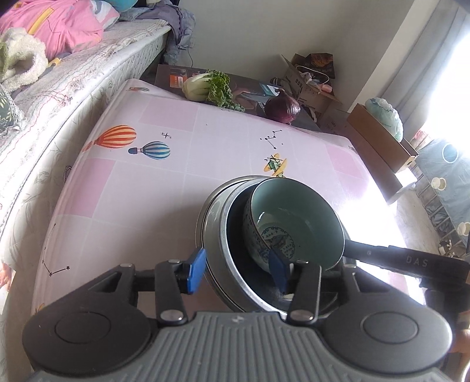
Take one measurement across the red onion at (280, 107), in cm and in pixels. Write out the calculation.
Physical size: about 8.8 cm
Endpoints: (269, 98), (294, 119)
Size in the image = sqrt((294 - 269)^2 + (119 - 98)^2) = 33 px
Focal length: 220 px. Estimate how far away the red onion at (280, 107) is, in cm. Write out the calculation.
Distance from the camera = focal length * physical size / size in the image = 220 * 8.8 / 33 = 58.7 cm
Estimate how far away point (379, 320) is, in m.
0.049
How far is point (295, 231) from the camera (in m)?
0.254
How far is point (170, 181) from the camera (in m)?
0.280
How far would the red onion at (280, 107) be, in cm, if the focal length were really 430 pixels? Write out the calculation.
Distance from the camera = focal length * physical size / size in the image = 430 * 8.8 / 33 = 114.7 cm
